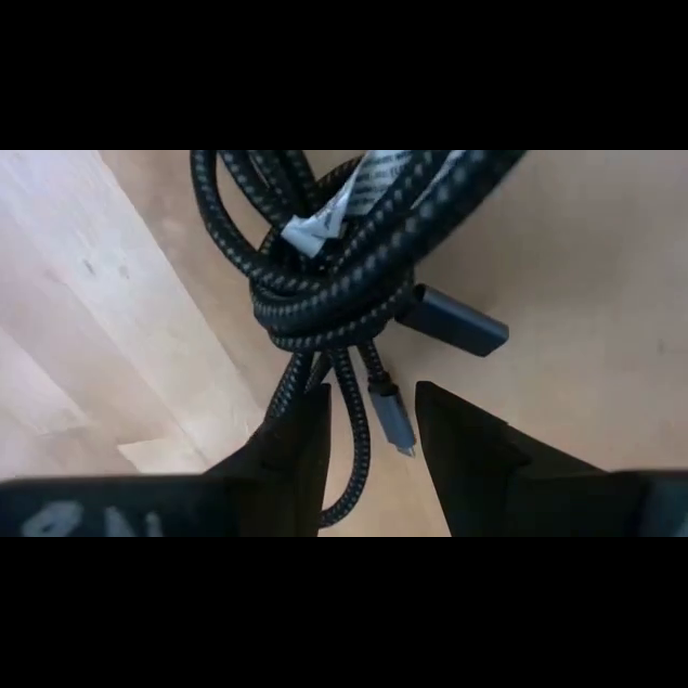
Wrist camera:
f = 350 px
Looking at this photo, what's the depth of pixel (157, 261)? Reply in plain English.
110 mm or so.
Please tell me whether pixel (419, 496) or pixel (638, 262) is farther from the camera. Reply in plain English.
It would be pixel (419, 496).
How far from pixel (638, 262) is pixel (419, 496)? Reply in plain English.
Around 113 mm, point to point.
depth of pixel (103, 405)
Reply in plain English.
About 154 mm.
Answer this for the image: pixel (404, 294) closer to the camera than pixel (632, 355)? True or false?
true
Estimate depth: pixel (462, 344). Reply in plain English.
That's 93 mm.
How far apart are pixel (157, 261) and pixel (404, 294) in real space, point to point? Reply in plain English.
About 82 mm.
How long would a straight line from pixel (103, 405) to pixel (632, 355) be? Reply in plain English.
~198 mm
